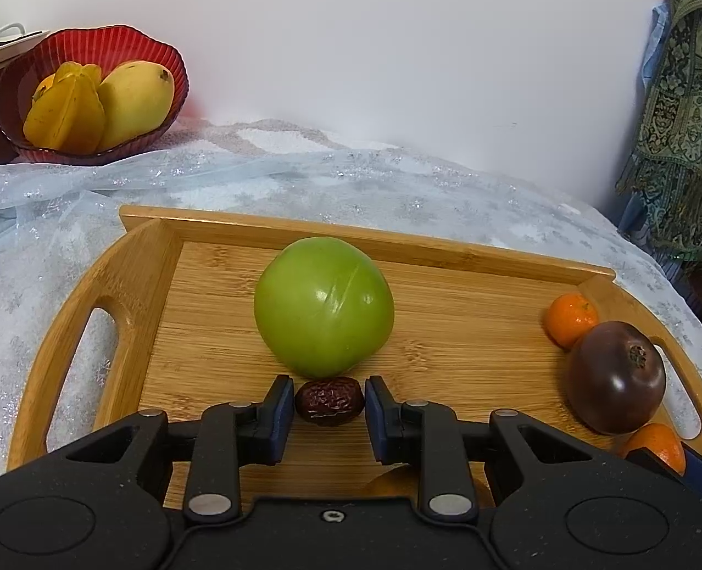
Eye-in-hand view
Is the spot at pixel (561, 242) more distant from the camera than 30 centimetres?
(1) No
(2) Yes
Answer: (2) Yes
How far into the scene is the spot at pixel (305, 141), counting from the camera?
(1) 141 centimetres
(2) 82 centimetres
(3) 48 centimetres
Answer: (3) 48 centimetres
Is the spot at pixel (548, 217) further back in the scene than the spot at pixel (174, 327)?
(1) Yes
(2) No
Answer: (1) Yes
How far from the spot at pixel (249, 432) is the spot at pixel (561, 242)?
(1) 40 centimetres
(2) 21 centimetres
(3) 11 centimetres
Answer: (1) 40 centimetres
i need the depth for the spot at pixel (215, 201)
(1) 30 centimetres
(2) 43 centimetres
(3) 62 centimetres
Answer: (1) 30 centimetres
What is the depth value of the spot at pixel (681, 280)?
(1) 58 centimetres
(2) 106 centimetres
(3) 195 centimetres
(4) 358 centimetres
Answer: (1) 58 centimetres
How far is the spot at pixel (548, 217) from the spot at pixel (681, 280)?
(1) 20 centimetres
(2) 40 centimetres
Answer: (2) 40 centimetres
